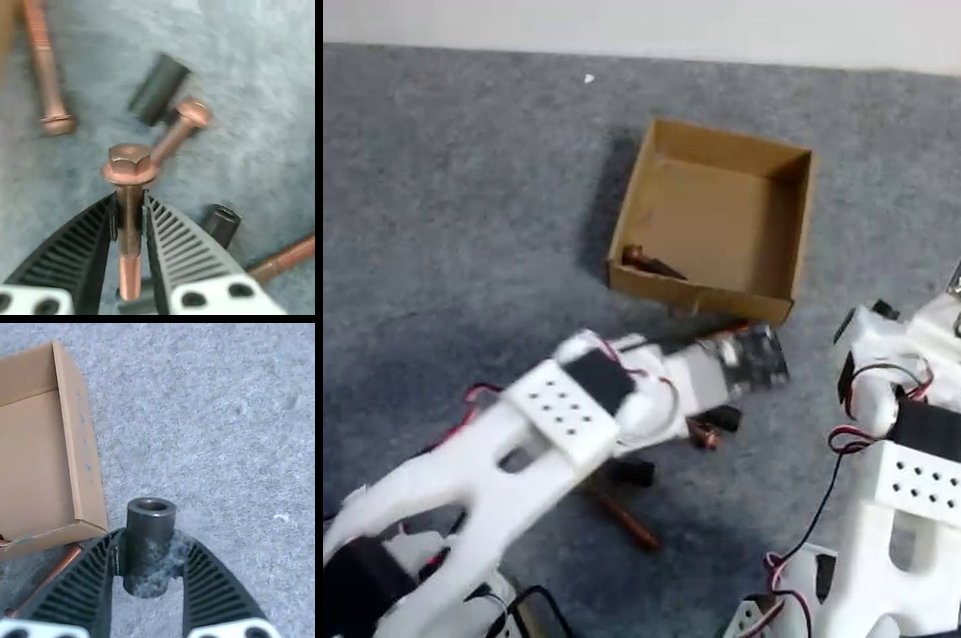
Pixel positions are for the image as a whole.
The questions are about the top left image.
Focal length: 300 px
1. Looking at the picture, what's the actual width of the black sleeve @ (159, 88)?
1.7 cm
2. Based on this photo, what's the distance between the copper bolt @ (129, 172) and the black sleeve @ (159, 88)?
Options: 3.2 cm | 5.7 cm
5.7 cm
3. the depth at the black sleeve @ (159, 88)?
Options: 31.2 cm | 66.6 cm | 14.6 cm | 6.9 cm
14.6 cm
4. Before I go further, how long is the black sleeve @ (159, 88)?
Options: 5.8 cm | 10.2 cm | 3.3 cm | 17.7 cm
3.3 cm
5. What's the camera depth reading for the copper bolt @ (129, 172)?
Options: 16.5 cm | 10.8 cm | 38.0 cm | 25.0 cm
10.8 cm
